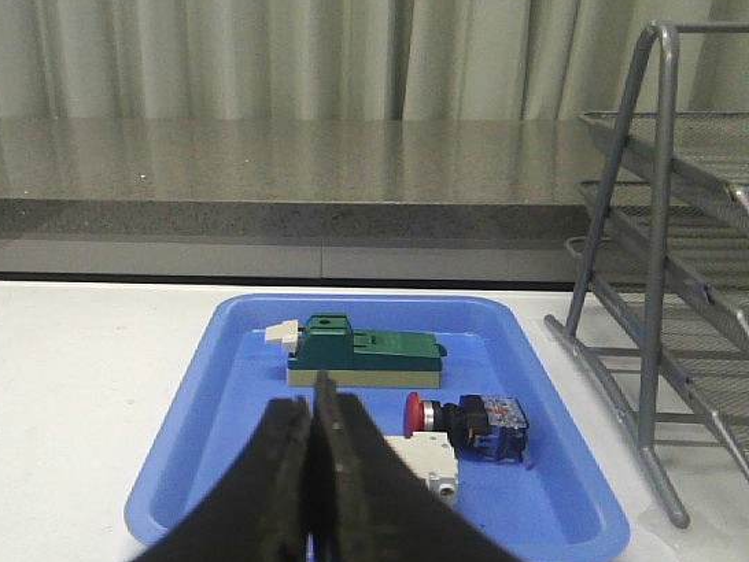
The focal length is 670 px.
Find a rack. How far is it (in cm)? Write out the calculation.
Location: (661, 257)
Edge pixels: (647, 28), (647, 474)
Size in the image = 474 - 28 = 446 px
Actual size ~ 27.7 cm
Distance = focal length * actual size / size in the image = 670 * 27.7 / 446 = 41.6 cm
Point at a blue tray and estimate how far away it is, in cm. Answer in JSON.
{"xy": [549, 507], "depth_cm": 39.4}
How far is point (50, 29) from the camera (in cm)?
119.4
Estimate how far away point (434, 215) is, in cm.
69.5
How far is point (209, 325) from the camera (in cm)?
57.4
